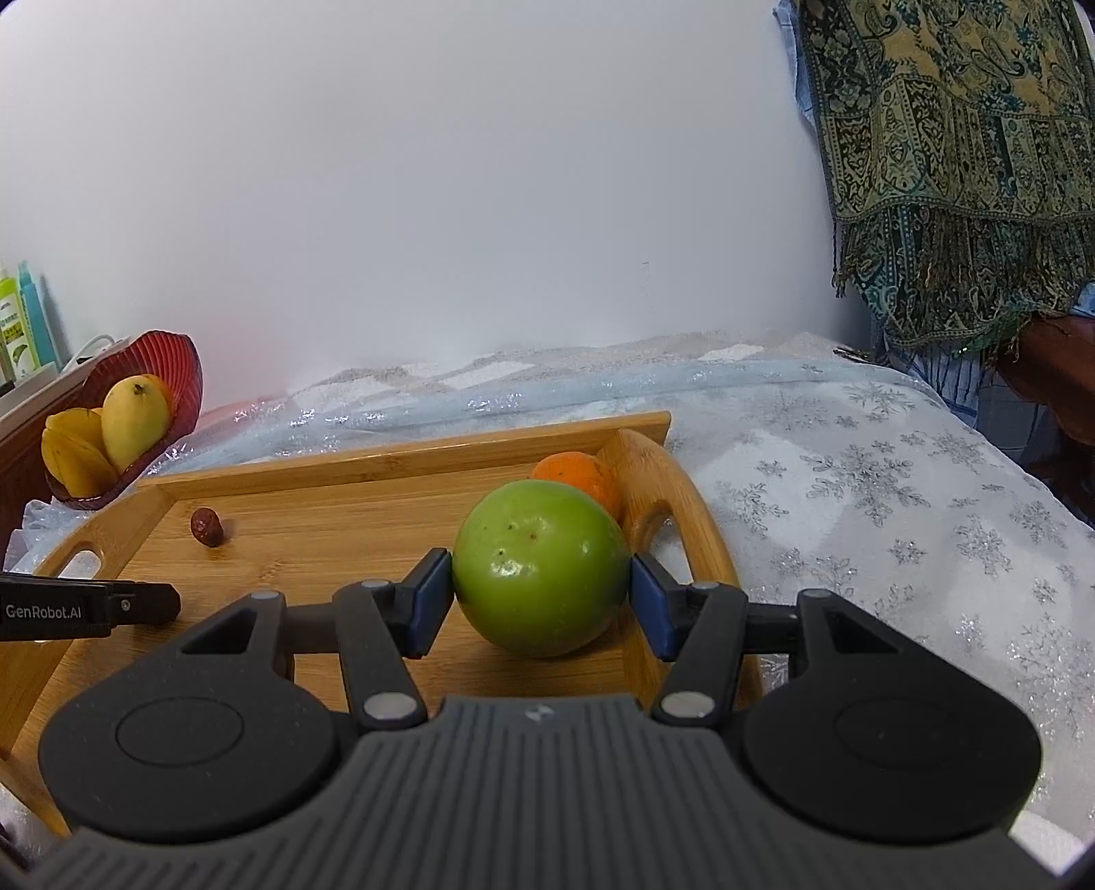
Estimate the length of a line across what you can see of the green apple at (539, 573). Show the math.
True span ≈ 4.8 cm
Opposite edges: (526, 656), (554, 481)
Span in the image = √((554 − 526)² + (656 − 481)²) = 177 px
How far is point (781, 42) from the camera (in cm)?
40.1
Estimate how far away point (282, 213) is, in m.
0.505
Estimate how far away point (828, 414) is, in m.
0.307
